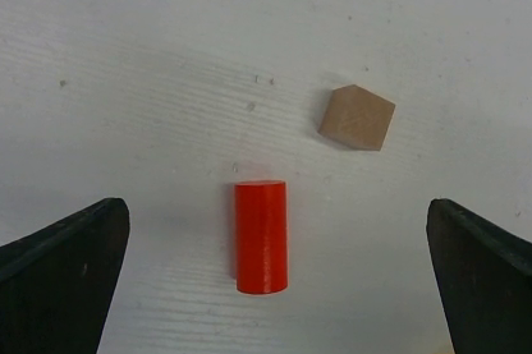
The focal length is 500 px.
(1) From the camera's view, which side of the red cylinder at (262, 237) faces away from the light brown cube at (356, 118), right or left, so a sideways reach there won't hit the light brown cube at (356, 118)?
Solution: Left
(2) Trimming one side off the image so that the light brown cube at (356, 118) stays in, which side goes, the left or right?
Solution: Left
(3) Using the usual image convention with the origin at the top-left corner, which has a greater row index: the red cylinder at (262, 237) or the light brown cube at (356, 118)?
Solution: The red cylinder
